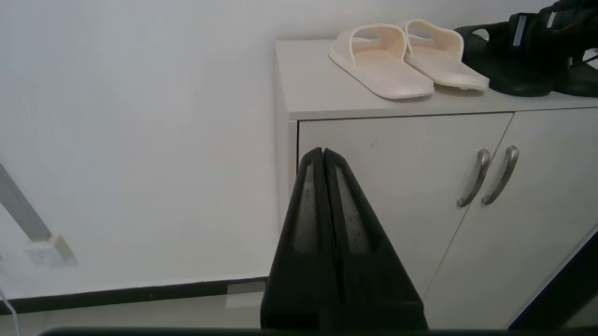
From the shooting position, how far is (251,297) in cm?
104.6

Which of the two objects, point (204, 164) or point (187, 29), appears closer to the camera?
point (187, 29)

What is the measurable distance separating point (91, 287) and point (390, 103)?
42.21 inches

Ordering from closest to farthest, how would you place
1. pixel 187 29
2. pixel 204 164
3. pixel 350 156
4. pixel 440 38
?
pixel 350 156, pixel 440 38, pixel 187 29, pixel 204 164

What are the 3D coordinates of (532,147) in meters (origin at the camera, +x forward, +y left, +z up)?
(0.424, -0.340, 0.034)

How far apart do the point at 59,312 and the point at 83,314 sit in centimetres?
8.0

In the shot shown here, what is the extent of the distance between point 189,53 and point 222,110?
0.434 ft

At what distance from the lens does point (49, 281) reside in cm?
91.3

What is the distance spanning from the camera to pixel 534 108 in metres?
0.385

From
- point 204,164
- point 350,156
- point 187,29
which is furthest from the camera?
point 204,164

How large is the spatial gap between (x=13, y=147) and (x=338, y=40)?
2.395 feet

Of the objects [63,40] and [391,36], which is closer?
[391,36]

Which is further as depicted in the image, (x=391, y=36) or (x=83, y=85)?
(x=83, y=85)

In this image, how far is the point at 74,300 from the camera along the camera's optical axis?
3.163 feet

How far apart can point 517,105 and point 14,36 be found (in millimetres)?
827

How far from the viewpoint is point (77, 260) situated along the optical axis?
876 millimetres

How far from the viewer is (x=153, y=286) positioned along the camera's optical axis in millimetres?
977

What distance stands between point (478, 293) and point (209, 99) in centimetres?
74.0

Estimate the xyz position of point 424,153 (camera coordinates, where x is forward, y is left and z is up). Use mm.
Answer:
(398, -171, 24)

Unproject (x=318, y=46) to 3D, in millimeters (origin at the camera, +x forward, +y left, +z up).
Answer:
(556, -41, 233)

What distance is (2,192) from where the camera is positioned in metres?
0.698

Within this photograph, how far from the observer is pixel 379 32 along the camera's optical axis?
0.435 m

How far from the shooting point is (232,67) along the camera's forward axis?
2.038 feet
